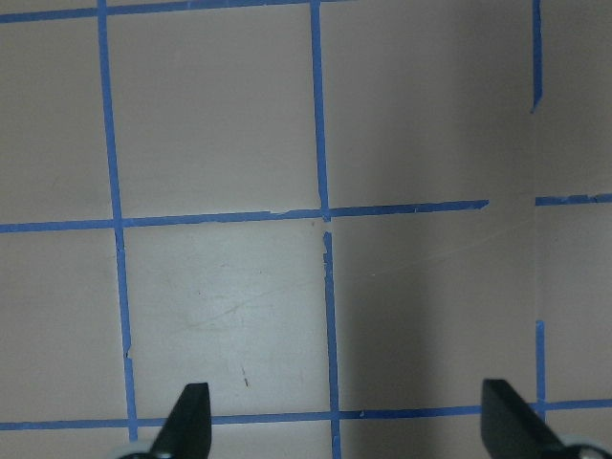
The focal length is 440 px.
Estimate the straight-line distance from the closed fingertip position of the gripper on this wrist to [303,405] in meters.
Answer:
0.390

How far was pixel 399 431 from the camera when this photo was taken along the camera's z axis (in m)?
0.520

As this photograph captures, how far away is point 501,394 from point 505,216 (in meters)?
0.409

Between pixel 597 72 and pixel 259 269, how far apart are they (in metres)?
0.435

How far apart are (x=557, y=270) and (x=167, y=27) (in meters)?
0.516

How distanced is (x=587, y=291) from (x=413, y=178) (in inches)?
9.33

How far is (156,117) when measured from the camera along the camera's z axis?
50.1cm

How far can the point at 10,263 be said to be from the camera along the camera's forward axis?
51.6cm

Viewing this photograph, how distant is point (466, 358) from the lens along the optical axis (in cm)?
51.2

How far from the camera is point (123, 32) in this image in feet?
1.625

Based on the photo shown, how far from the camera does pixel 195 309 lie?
51.6cm

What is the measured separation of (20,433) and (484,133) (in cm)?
64.8

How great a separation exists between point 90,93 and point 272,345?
1.164ft

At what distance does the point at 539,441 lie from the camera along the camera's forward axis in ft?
0.360

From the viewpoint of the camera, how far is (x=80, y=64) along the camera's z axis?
0.499 meters

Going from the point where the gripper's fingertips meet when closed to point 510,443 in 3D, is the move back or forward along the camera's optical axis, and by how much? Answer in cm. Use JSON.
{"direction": "back", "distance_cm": 3.7}

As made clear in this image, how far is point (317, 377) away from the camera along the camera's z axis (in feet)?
1.699

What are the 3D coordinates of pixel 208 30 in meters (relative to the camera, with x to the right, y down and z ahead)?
(-0.111, -0.224, 0.494)

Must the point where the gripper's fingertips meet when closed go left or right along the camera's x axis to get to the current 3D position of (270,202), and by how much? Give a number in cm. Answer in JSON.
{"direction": "left", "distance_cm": 5.6}

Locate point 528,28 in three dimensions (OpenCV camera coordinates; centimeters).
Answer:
(24.1, -22.3, 48.6)

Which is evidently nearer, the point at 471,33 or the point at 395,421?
the point at 471,33

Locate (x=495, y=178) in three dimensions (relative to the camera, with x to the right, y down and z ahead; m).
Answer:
(0.210, -0.059, 0.497)

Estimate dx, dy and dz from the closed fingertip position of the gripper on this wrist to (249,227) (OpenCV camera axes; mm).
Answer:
(-81, -62, 348)
